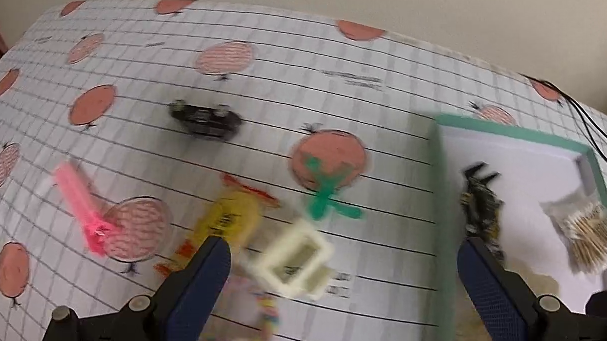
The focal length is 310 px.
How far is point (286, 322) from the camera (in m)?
0.197
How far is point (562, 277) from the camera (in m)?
0.231
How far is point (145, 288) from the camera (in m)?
0.189
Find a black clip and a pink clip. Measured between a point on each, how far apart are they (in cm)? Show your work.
Black clip: at (206, 118), depth ≈ 24.6 cm
Pink clip: at (83, 208), depth ≈ 18.8 cm
Gap in the image plane ≈ 12.6 cm
Depth gap = 24.6 - 18.8 = 5.8 cm
Total distance = √(gap in the image plane² + depth gap²) = √(12.6² + 5.8²) = 13.9 cm
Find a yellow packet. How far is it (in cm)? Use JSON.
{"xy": [226, 223], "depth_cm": 20.4}
